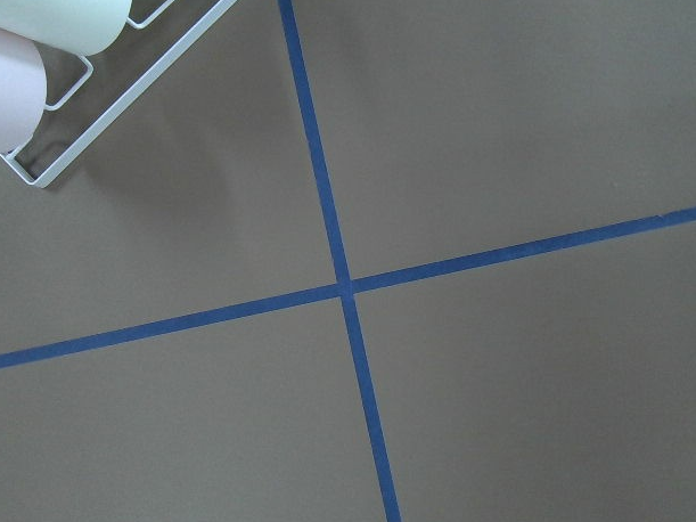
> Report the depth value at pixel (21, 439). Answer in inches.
15.1
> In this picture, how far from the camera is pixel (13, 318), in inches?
15.2
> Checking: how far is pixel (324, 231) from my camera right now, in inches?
15.0
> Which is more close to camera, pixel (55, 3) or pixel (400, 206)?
pixel (55, 3)
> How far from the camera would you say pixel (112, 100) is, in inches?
15.1
